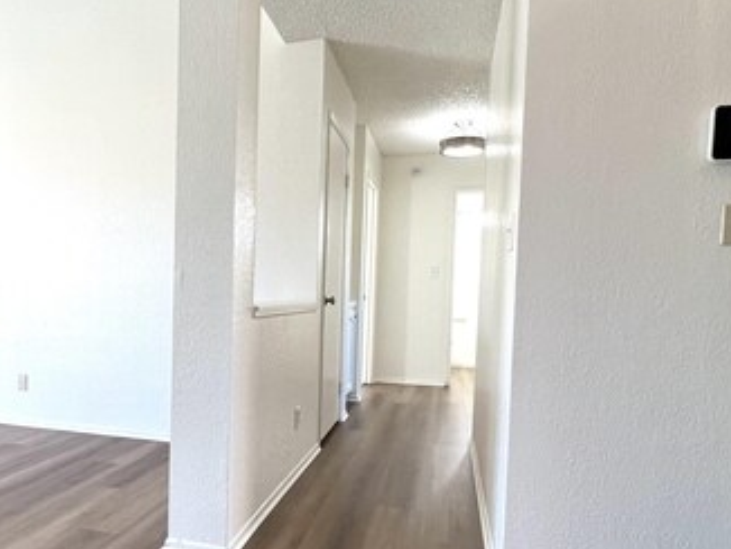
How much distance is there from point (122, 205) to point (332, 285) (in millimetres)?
1508

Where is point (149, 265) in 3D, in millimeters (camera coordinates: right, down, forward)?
(-1435, -53, 3718)

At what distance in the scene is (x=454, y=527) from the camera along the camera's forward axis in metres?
2.56

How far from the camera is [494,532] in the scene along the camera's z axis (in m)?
2.18

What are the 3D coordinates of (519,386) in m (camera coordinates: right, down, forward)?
(0.46, 0.36, 1.90)

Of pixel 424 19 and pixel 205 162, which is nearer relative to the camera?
pixel 205 162

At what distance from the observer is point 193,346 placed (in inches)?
82.8

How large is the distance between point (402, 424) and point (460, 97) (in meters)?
2.56

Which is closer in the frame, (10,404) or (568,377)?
(568,377)

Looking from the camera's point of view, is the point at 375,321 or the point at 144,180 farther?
the point at 375,321

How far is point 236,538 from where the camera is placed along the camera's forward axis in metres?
2.16

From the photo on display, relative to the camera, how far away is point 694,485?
181cm

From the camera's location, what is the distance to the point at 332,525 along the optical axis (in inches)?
97.8

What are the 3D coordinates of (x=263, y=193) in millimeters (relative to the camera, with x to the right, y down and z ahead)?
(-676, -504, 3759)

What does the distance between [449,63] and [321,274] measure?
1665 mm

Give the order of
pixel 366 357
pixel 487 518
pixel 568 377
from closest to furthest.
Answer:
pixel 568 377 → pixel 487 518 → pixel 366 357

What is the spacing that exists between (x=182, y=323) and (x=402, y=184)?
4.98 metres

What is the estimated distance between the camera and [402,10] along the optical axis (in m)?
3.32

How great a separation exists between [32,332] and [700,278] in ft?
12.7

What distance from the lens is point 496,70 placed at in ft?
10.7

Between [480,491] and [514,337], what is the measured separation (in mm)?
1229

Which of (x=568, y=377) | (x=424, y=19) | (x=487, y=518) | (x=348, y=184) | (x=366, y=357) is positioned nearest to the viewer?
(x=568, y=377)

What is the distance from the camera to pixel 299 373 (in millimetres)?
3103
